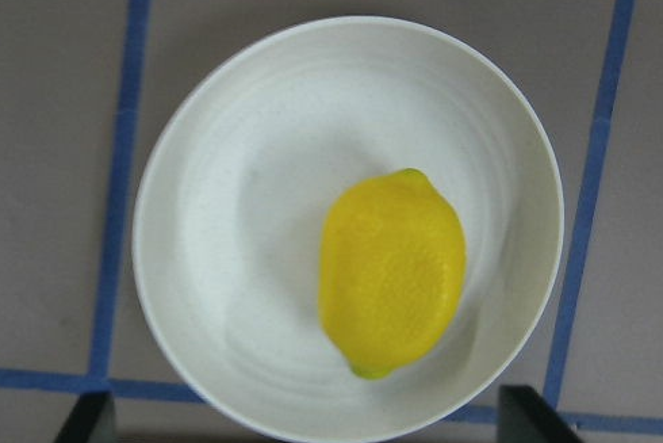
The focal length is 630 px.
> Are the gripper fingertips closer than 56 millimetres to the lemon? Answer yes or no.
no
